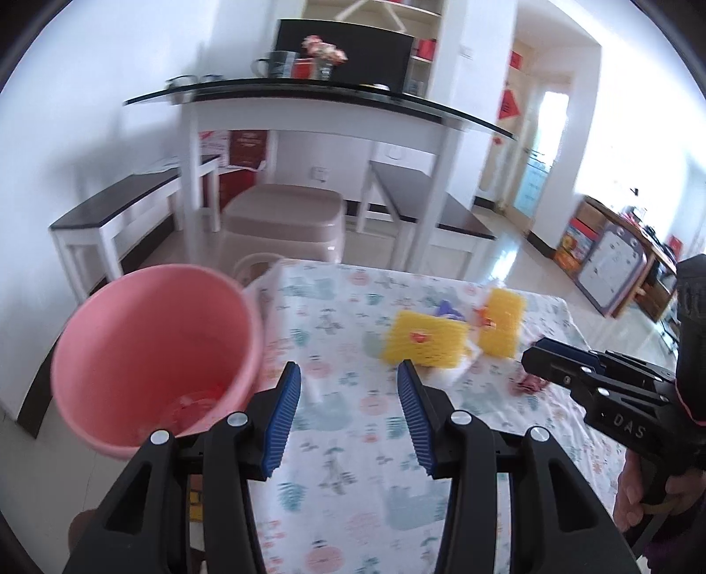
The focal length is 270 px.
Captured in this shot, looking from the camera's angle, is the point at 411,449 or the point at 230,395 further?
the point at 411,449

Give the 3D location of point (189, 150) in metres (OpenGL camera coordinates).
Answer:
(-0.365, 0.336, -0.464)

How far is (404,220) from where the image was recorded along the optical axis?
2.298ft

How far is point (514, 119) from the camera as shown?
2.228 meters

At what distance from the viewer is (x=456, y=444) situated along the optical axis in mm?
68

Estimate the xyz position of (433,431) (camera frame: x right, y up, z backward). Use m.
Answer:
(0.025, -0.040, -0.073)

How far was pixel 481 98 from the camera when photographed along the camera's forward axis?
50.54 inches

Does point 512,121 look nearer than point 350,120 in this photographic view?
No

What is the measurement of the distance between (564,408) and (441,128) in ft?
1.868

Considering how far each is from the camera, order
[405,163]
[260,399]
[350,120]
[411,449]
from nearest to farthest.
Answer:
[260,399] → [411,449] → [350,120] → [405,163]

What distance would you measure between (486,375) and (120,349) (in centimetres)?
43.3

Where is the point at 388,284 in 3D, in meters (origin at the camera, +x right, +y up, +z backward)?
(0.049, 0.020, -0.360)

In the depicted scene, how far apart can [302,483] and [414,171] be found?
147.9 cm

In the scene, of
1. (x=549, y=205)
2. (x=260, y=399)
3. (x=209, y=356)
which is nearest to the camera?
(x=260, y=399)

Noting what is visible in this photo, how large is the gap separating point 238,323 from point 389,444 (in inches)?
7.12

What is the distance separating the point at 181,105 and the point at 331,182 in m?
1.369

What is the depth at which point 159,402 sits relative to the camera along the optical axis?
0.295 metres

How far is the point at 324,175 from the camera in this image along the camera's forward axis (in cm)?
165.7

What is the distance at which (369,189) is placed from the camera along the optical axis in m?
1.485

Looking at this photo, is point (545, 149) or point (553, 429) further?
point (545, 149)

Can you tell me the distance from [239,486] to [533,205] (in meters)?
3.335

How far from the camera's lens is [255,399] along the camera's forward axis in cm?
9.0

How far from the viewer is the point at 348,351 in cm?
27.0
